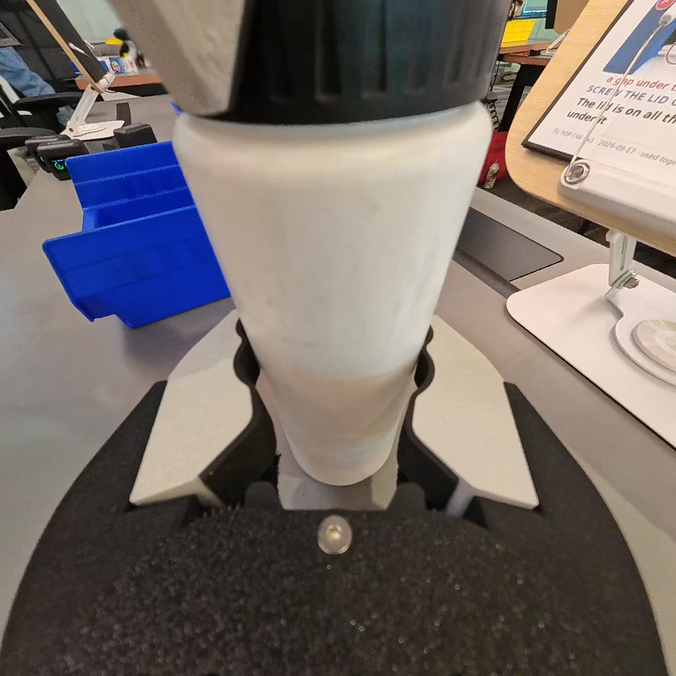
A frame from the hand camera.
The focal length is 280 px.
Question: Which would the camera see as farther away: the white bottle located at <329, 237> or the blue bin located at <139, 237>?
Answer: the blue bin

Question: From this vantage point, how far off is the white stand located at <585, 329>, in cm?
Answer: 25.7 centimetres

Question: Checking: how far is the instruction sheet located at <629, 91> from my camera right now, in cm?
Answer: 15.9 centimetres

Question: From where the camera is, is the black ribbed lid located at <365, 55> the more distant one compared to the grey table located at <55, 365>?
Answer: no

